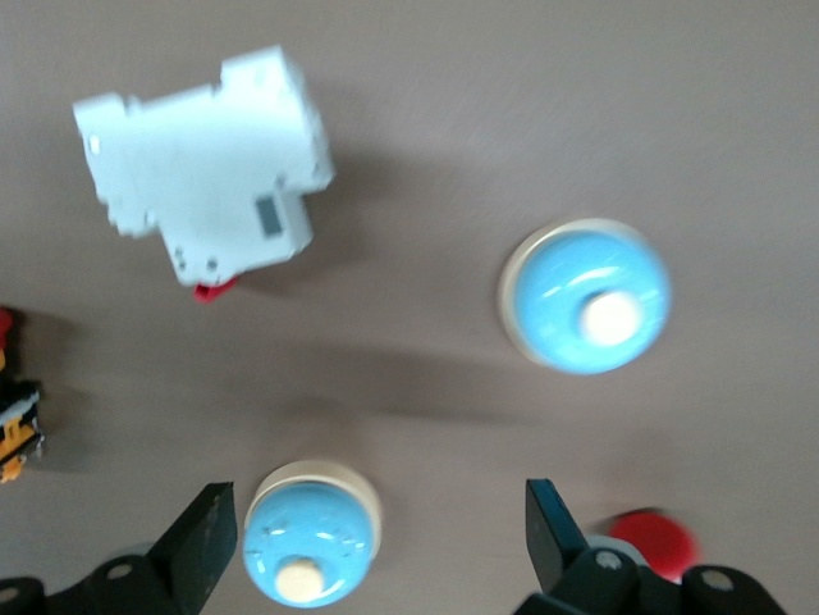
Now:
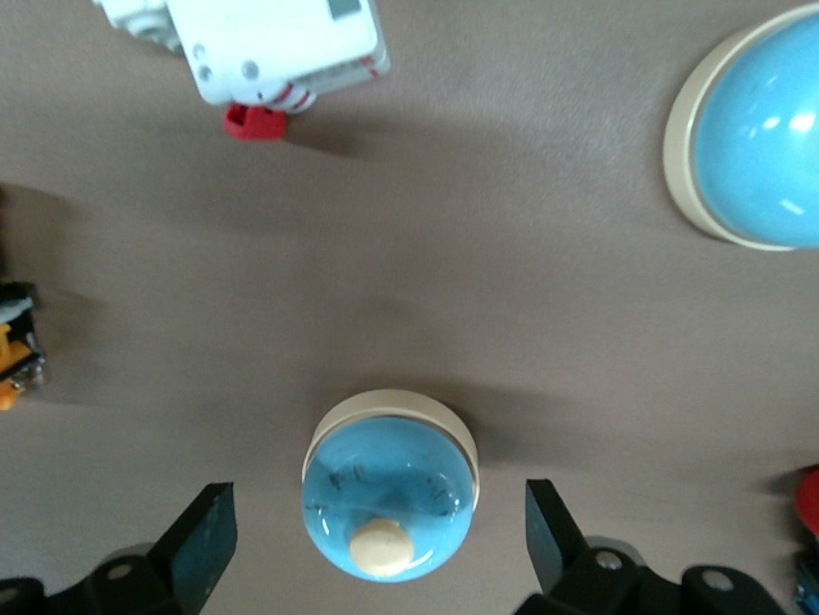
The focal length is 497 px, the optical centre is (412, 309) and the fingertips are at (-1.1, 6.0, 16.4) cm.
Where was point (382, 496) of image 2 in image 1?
[301, 542]
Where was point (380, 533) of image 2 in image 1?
[299, 571]
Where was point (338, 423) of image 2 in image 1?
[272, 487]
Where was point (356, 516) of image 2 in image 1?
[282, 558]
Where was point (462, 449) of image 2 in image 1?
[364, 505]
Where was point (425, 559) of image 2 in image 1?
[332, 590]
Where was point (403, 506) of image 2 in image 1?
[317, 550]
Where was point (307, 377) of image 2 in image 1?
[250, 452]
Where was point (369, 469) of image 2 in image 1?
[292, 522]
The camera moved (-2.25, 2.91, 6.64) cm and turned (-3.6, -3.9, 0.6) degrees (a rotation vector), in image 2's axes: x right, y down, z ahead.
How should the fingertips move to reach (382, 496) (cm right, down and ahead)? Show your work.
In image 1: (301, 542)
Lens distortion: small
Without the rotation = (301, 542) rotated by (3.6, 3.9, -0.6) degrees = (341, 503)
Disparity in x = 341 − 382 = -41 px
Pixels from centre = 341 − 412 = -71 px
Depth = (focal length × move right − pixels from centre × move ahead) ÷ disparity = (497 × (-2.25) − (-71) × 6.64) ÷ (-41) = (-1118.25 − (-471.44)) ÷ (-41) = -646.81 ÷ (-41) = 15.8 cm
Right of the camera = (x − centre x) × depth ÷ focal length = (382 − 412) × 15.8 ÷ 497 = -1.0 cm
Down from the camera = (y − centre y) × depth ÷ focal length = (496 − 309) × 15.8 ÷ 497 = 5.9 cm
From the fingertips = (right, down, depth) − fingertips = (-1.0, 5.9, 15.8) − (-1.1, 6.0, 16.4) = (0.1, -0.1, -0.6) cm
Between the fingers? yes
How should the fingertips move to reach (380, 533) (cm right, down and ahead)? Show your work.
In image 1: (299, 571)
Lens distortion: small
Without the rotation = (299, 571) rotated by (3.6, 3.9, -0.6) degrees = (339, 530)
Disparity in x = 339 − 380 = -41 px
Pixels from centre = 339 − 412 = -73 px
Depth = (focal length × move right − pixels from centre × move ahead) ÷ disparity = (497 × (-2.25) − (-73) × 6.64) ÷ (-41) = (-1118.25 − (-484.72)) ÷ (-41) = -633.53 ÷ (-41) = 15.5 cm
Right of the camera = (x − centre x) × depth ÷ focal length = (380 − 412) × 15.5 ÷ 497 = -1.0 cm
Down from the camera = (y − centre y) × depth ÷ focal length = (533 − 309) × 15.5 ÷ 497 = 7.0 cm
From the fingertips = (right, down, depth) − fingertips = (-1.0, 7.0, 15.5) − (-1.1, 6.0, 16.4) = (0.1, 1.0, -0.9) cm
Between the fingers? yes
